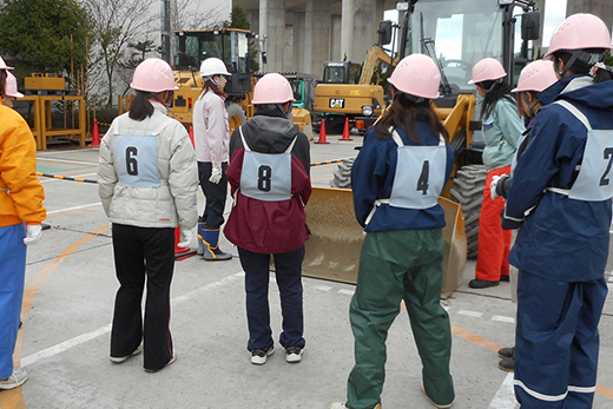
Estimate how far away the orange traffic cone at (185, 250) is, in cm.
673.8
